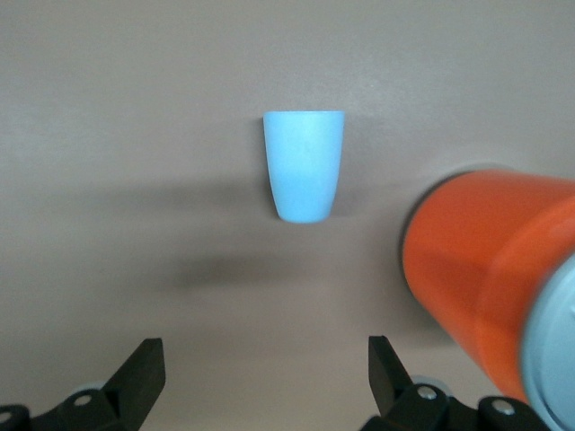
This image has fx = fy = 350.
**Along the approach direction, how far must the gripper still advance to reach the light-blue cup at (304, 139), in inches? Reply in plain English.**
Projected onto the approach axis, the distance from the fingertips to the light-blue cup at (304, 139) comes to 6.1 in.

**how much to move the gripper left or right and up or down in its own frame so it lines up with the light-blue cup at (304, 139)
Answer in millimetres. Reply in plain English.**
To center the light-blue cup at (304, 139) on the tool axis, the gripper moves 25 mm to the right and 110 mm up.

